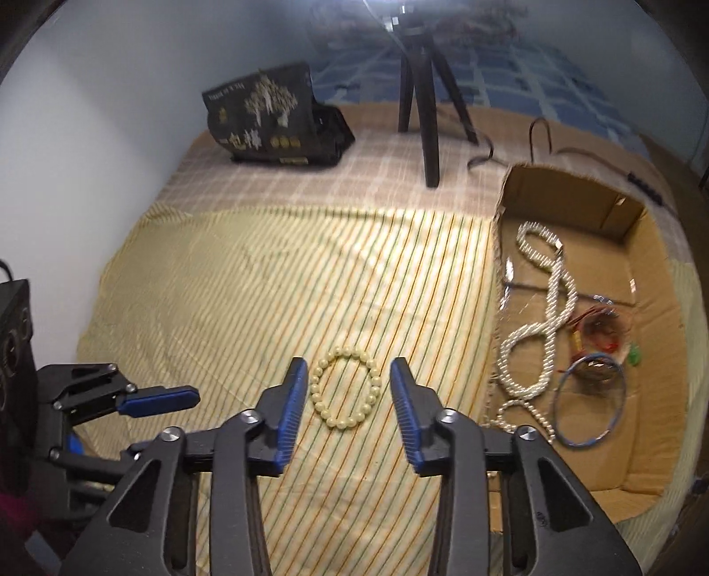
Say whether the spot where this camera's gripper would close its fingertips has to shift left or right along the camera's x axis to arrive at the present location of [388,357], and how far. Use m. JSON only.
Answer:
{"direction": "right", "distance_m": 0.029}

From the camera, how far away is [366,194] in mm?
286

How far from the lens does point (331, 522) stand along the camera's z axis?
15.4 cm

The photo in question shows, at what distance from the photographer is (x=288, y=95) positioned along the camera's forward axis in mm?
258

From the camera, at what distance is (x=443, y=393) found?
179mm

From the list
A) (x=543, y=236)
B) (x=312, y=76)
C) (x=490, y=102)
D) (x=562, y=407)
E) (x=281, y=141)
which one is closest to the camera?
(x=562, y=407)

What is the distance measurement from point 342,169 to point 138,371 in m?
0.374

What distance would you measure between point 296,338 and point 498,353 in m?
0.164

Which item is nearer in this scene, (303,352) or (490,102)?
(303,352)

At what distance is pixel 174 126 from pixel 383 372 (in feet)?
2.142

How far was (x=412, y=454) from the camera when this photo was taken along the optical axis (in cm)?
7.0

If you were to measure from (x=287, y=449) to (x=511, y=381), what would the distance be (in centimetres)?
15.8

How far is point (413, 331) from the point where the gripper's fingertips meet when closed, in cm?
9.2

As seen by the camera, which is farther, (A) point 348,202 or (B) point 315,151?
(B) point 315,151

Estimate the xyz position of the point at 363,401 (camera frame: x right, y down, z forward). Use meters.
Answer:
(0.011, 0.079, 0.193)

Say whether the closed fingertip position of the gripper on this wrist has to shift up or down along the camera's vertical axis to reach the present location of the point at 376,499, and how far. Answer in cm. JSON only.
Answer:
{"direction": "down", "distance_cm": 11.2}

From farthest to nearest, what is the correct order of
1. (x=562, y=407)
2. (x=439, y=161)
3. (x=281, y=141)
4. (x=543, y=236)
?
(x=281, y=141) > (x=439, y=161) > (x=543, y=236) > (x=562, y=407)

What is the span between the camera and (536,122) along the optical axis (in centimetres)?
28.6

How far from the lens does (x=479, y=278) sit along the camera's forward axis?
0.210 metres

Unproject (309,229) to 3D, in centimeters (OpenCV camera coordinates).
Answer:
(-4.2, -6.9, 28.3)

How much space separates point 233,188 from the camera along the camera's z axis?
36.6 centimetres

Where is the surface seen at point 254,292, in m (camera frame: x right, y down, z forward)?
(-0.096, -0.002, 0.266)

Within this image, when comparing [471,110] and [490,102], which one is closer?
[471,110]

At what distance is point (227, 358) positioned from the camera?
0.787 ft

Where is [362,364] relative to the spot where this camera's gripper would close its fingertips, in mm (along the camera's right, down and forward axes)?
(10, 17, 76)

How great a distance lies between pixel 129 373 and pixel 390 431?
0.337 meters

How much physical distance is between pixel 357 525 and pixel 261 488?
0.278 feet
